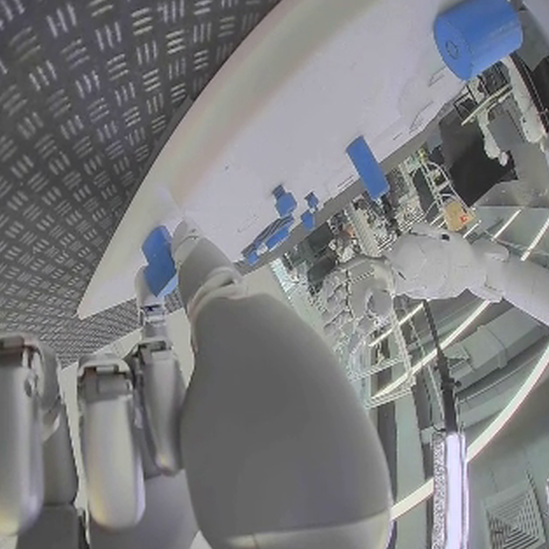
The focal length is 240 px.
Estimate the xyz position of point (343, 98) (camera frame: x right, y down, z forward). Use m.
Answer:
(0.034, -0.063, 0.099)

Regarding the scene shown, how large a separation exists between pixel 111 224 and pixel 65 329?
0.345 feet

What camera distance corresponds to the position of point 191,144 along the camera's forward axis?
80 millimetres

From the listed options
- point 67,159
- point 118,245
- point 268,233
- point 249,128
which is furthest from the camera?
point 268,233

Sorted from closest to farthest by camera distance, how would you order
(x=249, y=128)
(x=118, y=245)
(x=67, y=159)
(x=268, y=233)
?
(x=67, y=159)
(x=249, y=128)
(x=118, y=245)
(x=268, y=233)

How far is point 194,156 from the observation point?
8.1cm

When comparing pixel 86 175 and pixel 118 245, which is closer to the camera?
pixel 86 175

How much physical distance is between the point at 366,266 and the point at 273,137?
0.358m

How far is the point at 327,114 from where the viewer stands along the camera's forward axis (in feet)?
0.341

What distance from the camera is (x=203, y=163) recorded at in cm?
8.2

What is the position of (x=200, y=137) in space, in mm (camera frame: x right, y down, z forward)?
(-24, -40, 79)

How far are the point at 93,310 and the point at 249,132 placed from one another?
14.6cm

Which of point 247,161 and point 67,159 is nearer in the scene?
point 67,159

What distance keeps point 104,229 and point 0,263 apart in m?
0.049

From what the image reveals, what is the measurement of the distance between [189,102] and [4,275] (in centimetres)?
9.4

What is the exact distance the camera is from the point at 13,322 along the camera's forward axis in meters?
0.074

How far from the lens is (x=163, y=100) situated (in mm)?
66

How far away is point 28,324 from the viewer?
0.088 m

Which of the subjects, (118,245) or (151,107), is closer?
(151,107)

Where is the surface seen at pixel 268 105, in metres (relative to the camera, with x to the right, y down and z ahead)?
(0.000, -0.045, 0.075)

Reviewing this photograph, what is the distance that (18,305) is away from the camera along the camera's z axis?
7.1cm

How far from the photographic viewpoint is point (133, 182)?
0.278ft

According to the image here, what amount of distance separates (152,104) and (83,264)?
81mm
